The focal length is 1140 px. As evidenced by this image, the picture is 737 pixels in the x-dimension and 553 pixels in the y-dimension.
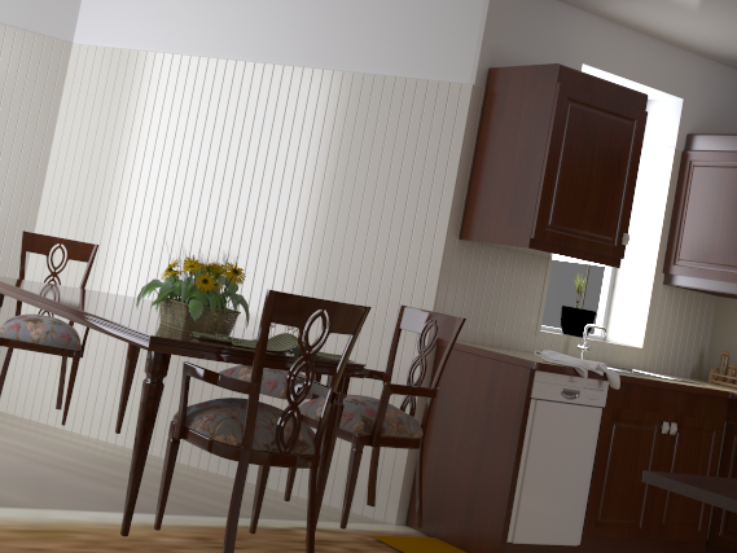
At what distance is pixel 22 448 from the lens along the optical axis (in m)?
5.06

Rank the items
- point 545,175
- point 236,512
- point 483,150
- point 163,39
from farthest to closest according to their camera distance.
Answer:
point 163,39 → point 483,150 → point 545,175 → point 236,512

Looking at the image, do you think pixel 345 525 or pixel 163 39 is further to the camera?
pixel 163 39

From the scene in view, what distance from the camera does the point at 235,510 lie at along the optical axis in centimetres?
308

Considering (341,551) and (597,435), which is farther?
(597,435)

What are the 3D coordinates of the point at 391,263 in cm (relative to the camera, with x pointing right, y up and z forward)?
(10, 6, 515)

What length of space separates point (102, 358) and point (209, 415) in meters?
2.59

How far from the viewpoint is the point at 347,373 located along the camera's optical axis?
347 centimetres

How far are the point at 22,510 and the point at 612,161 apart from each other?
2778 mm

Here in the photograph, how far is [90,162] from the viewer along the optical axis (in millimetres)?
5774

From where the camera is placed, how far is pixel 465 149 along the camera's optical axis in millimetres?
5084

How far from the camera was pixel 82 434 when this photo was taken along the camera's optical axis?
5671mm

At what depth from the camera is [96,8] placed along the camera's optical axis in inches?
230

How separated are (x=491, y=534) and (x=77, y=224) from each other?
8.50 ft

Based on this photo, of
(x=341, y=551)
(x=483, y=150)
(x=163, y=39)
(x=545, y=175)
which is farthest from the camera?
(x=163, y=39)

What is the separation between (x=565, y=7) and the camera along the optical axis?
17.6ft

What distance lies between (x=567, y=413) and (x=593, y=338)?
1328mm

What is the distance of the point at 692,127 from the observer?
5950 mm

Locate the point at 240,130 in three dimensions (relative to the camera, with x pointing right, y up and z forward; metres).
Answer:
(-0.62, 0.71, 5.47)

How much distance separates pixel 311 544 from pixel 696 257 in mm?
3207

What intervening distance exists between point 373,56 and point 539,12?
0.79 m

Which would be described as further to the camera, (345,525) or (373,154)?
(373,154)

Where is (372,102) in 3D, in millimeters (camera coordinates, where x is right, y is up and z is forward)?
(18, 798, 5233)
